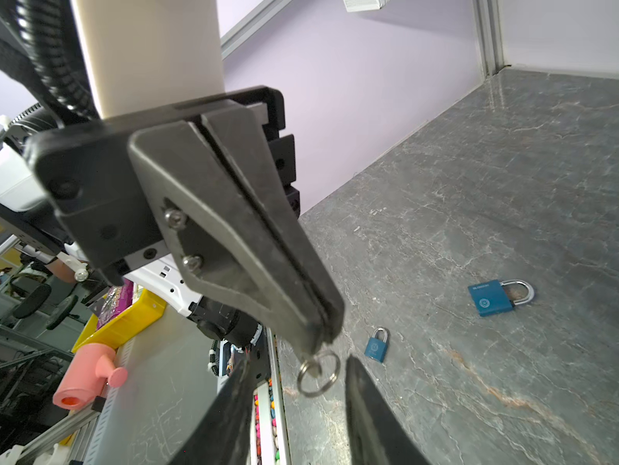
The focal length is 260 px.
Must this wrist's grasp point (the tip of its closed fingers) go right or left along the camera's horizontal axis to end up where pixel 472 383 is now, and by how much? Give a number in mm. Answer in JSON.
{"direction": "right", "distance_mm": 186}

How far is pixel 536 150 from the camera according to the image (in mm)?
439

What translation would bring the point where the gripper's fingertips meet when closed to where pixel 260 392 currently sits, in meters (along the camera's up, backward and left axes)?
(-0.200, -0.342, 0.077)

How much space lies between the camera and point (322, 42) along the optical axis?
560mm

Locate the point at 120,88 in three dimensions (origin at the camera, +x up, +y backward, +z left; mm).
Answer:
(50, -92, 70)

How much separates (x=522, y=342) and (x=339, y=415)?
23.2 centimetres

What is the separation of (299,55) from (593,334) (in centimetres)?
62.2

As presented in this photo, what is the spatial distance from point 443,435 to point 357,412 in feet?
0.957

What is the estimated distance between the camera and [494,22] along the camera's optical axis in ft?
1.952

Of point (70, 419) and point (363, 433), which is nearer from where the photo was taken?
point (363, 433)

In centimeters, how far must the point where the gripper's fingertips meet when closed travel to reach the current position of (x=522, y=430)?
29.5

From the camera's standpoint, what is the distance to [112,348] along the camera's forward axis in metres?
0.736

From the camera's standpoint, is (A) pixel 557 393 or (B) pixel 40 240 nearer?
(A) pixel 557 393

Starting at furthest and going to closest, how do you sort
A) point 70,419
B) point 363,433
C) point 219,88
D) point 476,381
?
1. point 70,419
2. point 476,381
3. point 219,88
4. point 363,433

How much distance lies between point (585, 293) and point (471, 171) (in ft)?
0.821

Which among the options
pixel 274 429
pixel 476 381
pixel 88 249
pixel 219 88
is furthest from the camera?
pixel 274 429

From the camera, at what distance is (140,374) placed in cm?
64.1

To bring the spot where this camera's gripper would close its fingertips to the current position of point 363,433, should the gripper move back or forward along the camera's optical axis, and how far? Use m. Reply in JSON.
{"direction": "back", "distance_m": 0.024}

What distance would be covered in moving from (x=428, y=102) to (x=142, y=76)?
0.749 meters

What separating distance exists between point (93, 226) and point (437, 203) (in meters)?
0.501

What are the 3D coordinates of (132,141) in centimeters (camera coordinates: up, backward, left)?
(2.7, -7.9, 5.6)

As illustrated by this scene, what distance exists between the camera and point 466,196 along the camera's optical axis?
1.505 feet

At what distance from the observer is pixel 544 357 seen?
286mm

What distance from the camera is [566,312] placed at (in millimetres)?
298

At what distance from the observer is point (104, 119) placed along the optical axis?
0.300ft

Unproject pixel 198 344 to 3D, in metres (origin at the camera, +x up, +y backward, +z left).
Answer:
(-0.237, -0.589, 0.254)

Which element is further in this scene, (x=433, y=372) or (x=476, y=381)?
(x=433, y=372)
